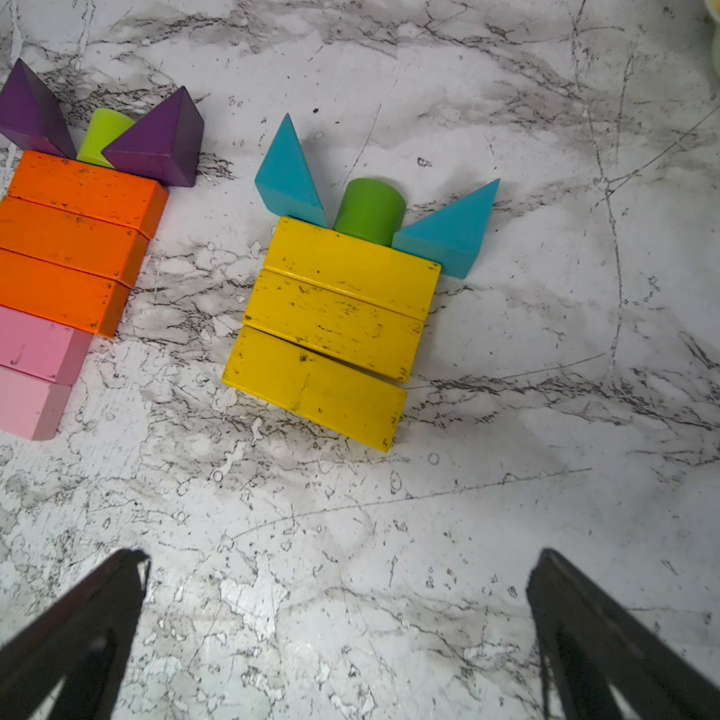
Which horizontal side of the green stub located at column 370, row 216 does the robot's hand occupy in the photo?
left

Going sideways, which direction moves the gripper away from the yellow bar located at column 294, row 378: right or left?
right

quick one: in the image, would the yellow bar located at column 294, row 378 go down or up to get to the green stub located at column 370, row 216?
up

